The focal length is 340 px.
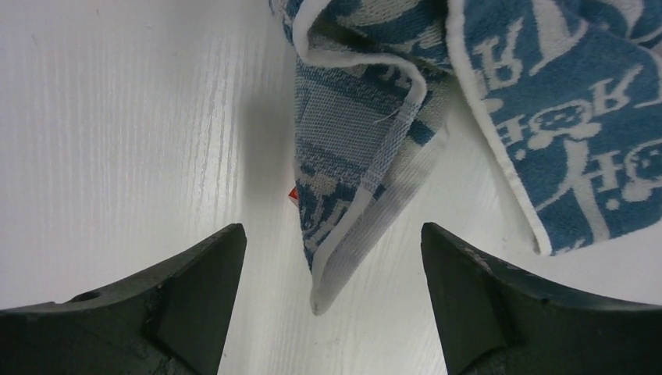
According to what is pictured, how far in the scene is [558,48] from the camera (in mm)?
127

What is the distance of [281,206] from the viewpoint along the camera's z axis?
193mm

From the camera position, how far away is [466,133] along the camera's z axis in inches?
7.45

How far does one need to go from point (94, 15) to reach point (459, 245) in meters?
0.185

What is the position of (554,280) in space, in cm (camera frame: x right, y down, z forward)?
(14.9, 6.3, 22.9)

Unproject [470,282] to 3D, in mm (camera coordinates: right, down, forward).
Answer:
(37, 26, 94)

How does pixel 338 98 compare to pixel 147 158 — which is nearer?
pixel 338 98

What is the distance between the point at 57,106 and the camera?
0.164 metres

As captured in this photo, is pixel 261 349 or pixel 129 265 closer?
pixel 129 265

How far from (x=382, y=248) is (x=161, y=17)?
168 mm

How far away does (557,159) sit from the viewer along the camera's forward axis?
190 millimetres

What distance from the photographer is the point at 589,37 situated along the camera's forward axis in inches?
5.06

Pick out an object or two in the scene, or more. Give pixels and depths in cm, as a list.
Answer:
- printed towel (367,117): 14.1 cm

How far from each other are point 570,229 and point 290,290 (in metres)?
0.174

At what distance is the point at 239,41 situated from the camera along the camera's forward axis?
16.3 cm

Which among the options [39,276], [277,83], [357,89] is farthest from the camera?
[39,276]

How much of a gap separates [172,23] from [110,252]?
13.1 cm

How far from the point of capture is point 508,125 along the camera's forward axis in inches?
6.72
